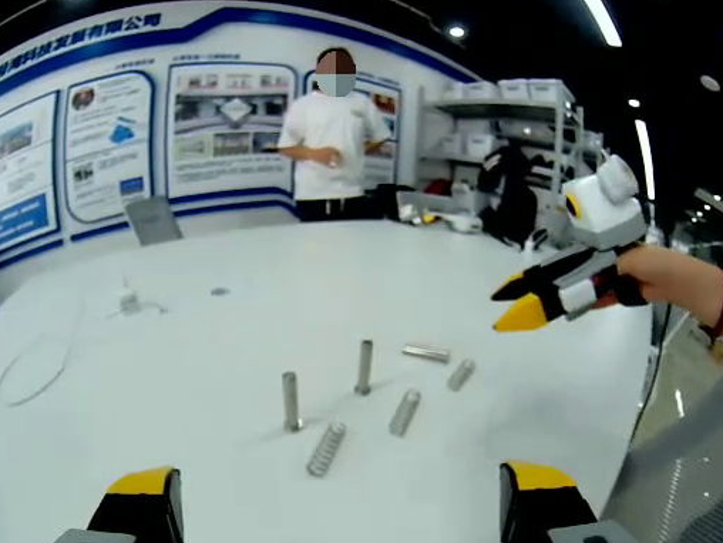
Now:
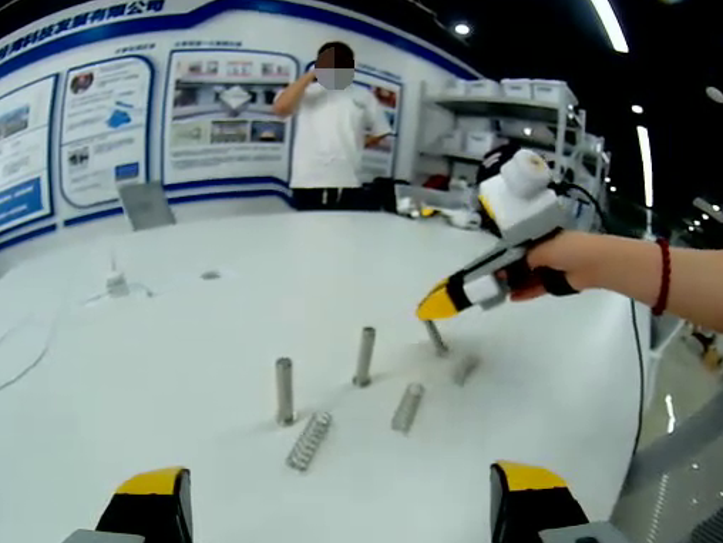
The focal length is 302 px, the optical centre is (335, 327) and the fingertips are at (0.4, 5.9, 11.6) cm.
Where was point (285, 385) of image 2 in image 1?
[291, 396]
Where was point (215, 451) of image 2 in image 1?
[224, 457]
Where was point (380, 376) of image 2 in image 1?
[379, 385]
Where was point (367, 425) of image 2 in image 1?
[368, 430]
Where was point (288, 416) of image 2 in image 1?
[294, 424]
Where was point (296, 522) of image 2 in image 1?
[304, 521]
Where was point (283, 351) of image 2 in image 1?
[289, 365]
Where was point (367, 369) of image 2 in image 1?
[367, 379]
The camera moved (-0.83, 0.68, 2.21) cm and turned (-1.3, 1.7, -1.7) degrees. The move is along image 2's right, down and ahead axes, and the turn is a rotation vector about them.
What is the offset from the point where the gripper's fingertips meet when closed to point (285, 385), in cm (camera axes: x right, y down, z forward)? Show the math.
Match in image 1: (291, 396)
Lens distortion: small
Without the rotation = (291, 396) rotated by (1.3, -1.7, 1.7) degrees = (280, 388)
Parallax in x = 280 - 285 = -5 px, too small to triangulate
Depth ≈ 21.2 cm
Right of the camera = (x - centre x) * depth / focal length = (285 - 335) * 21.2 / 302 = -3.5 cm
Down from the camera = (y - centre y) * depth / focal length = (385 - 327) * 21.2 / 302 = 4.1 cm
Offset = (right, down, depth) - fingertips = (-3.5, 4.1, 21.2) - (0.4, 5.9, 11.6) = (-3.9, -1.8, 9.6) cm
Between the fingers? no
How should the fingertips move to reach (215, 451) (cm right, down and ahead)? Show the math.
Match in image 1: (224, 457)
Lens distortion: too large to triangulate
Depth ≈ 19.9 cm
Right of the camera ≈ -8.9 cm
Down from the camera ≈ 9.2 cm
Offset = (right, down, depth) - fingertips = (-8.9, 9.2, 19.9) - (0.4, 5.9, 11.6) = (-9.3, 3.3, 8.3) cm
Between the fingers? no
